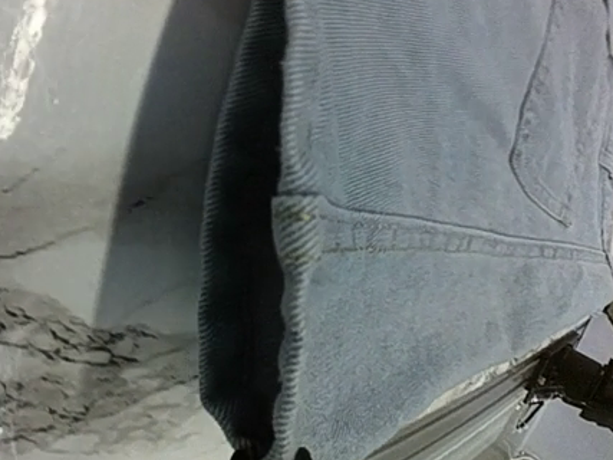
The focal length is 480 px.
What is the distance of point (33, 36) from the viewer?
7.2 cm

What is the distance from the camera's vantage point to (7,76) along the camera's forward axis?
71mm

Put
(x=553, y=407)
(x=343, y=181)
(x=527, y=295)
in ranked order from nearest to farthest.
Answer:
(x=343, y=181)
(x=527, y=295)
(x=553, y=407)

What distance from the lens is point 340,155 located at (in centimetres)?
12.9

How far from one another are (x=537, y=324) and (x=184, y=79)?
0.875ft

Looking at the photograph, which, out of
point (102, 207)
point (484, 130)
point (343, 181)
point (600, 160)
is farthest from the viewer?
point (600, 160)

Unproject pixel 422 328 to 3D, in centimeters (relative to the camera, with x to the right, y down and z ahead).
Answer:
(4.6, 3.9, 18.5)

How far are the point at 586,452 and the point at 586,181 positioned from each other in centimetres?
64.9

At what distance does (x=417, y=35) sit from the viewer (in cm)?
13.9

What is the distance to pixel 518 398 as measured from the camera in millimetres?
499

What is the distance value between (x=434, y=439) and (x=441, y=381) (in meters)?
0.144

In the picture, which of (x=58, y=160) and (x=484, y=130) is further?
(x=484, y=130)

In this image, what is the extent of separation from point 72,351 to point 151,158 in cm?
4.8

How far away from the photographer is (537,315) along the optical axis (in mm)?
276

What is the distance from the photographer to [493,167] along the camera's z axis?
196 millimetres

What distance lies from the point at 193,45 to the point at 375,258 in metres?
0.087

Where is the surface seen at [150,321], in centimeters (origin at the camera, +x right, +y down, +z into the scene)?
(-3.8, 2.3, 11.3)

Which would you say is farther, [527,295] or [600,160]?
[600,160]

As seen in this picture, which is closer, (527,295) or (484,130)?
(484,130)

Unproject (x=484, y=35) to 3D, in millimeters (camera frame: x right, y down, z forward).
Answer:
(68, -73, 165)

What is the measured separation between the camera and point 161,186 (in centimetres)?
10.2

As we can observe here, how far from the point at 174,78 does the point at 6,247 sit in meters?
0.049

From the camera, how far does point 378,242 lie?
0.151 meters
